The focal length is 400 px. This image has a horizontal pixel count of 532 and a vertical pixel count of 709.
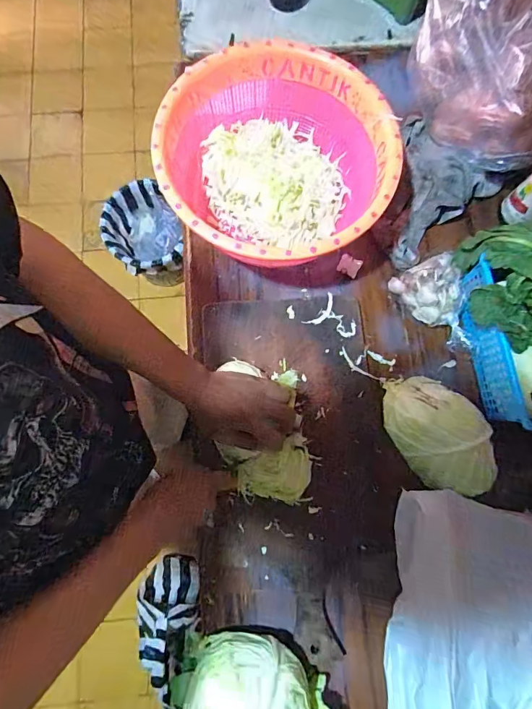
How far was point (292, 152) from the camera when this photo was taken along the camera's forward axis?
640 mm

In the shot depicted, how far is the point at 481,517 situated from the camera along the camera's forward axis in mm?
529

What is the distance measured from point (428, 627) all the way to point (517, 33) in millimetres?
769

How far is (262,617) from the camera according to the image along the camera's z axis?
21.24 inches

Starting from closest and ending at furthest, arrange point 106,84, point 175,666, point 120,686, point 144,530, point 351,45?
point 144,530
point 351,45
point 175,666
point 120,686
point 106,84

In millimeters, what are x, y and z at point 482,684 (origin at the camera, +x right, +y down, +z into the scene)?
(251, 382, 479)

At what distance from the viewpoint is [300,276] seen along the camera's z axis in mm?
663

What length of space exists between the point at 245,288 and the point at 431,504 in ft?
1.339

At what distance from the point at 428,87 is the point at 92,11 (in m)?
1.665

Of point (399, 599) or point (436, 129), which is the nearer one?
point (399, 599)

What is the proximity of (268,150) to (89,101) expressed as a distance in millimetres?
1286

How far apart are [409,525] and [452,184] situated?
50.9 cm

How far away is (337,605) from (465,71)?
30.47 inches

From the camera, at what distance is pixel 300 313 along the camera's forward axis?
0.619m

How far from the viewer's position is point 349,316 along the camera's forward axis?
621 mm

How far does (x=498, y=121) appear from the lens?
0.571m

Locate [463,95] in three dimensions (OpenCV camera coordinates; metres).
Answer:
(0.300, -0.393, 0.608)

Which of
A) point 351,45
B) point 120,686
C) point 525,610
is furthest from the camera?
point 120,686

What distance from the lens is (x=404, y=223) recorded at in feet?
2.126

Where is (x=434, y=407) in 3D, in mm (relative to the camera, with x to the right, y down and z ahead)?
(222, 69, 536)

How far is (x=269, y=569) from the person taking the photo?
549 millimetres

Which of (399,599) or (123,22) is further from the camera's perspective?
(123,22)

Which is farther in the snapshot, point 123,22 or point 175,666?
point 123,22
